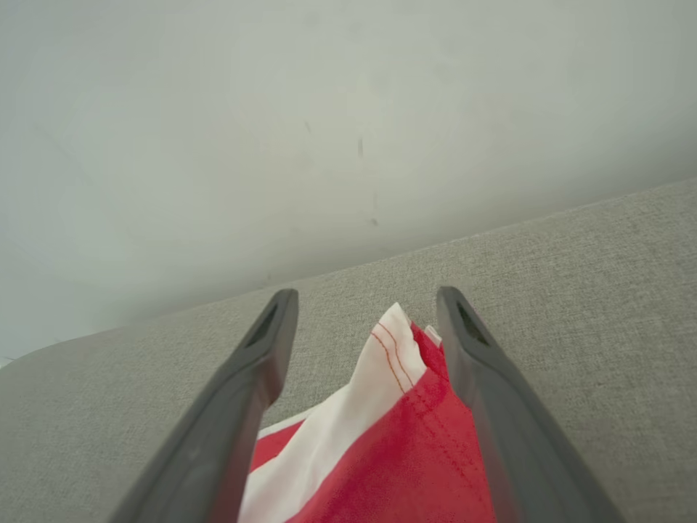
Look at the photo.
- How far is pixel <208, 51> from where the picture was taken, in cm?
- Approximately 28.4 cm.
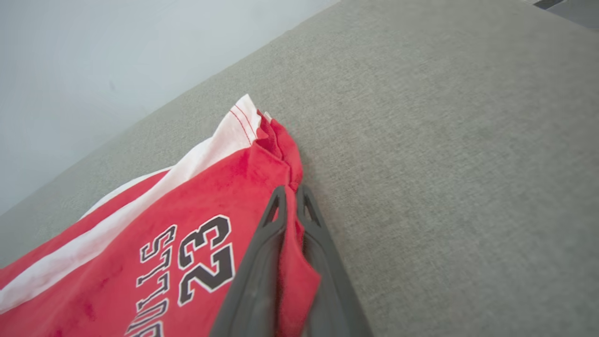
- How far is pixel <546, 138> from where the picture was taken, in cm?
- Approximately 11.9 cm.
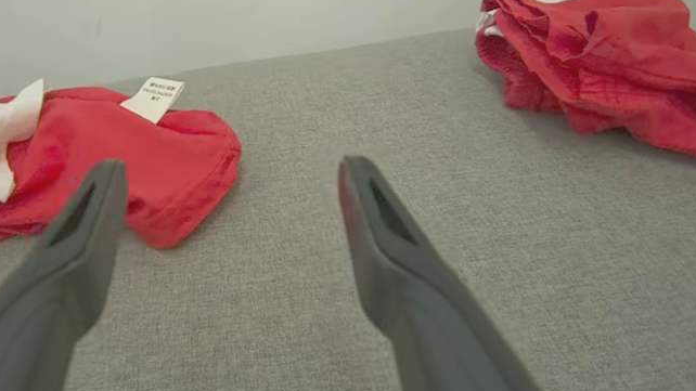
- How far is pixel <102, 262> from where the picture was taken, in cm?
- Approximately 8.6 cm.
